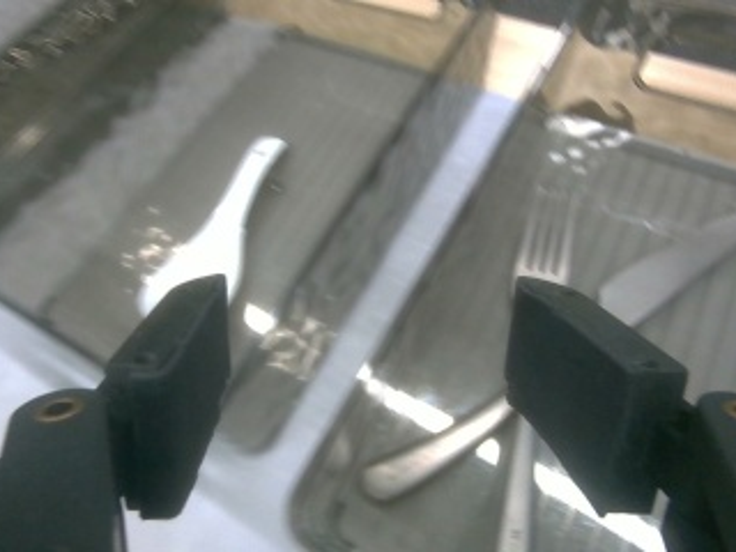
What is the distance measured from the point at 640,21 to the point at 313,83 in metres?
0.180

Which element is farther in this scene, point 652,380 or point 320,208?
point 320,208

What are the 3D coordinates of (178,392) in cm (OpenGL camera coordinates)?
(-2.6, -1.6, -6.8)

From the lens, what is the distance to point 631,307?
232 millimetres

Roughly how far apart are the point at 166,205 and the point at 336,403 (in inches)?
6.03

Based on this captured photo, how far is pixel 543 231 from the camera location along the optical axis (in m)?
0.262

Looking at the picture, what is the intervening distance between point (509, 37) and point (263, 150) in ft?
0.606

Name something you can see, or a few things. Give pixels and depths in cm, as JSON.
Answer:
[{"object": "fork", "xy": [541, 244], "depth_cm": 25.8}, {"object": "white spoon", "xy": [217, 235], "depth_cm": 25.3}]

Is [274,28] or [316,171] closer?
[316,171]

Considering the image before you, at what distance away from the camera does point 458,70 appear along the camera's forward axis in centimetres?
24.0

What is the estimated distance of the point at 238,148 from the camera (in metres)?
0.300

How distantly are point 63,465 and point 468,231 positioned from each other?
23.0cm

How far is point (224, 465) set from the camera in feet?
0.704

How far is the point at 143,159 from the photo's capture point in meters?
0.291

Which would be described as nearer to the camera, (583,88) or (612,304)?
(612,304)

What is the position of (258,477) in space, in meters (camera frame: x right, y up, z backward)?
(-0.047, -0.087, -0.212)

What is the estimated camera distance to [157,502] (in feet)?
0.222

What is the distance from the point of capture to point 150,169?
0.292m
